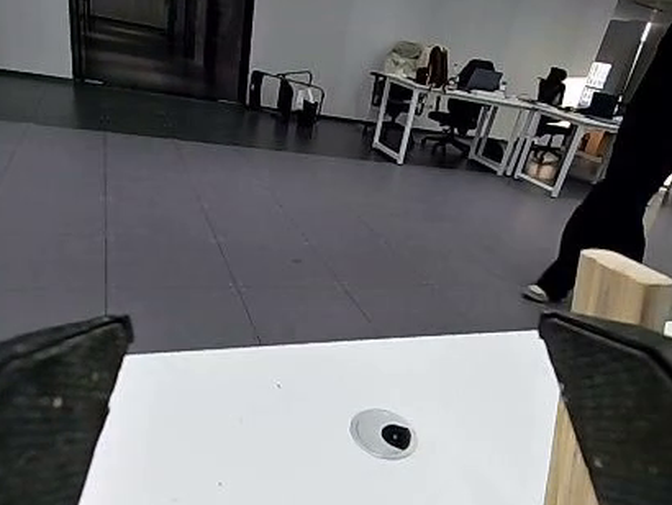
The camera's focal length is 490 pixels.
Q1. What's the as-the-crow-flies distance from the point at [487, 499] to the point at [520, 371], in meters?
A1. 0.214 meters

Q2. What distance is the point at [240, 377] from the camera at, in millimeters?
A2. 464 millimeters

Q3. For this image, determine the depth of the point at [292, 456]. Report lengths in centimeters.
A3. 38.5 centimeters

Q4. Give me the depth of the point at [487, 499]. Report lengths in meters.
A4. 0.377 meters

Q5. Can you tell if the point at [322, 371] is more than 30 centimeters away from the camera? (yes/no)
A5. yes

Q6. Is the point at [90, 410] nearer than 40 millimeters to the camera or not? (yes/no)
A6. no

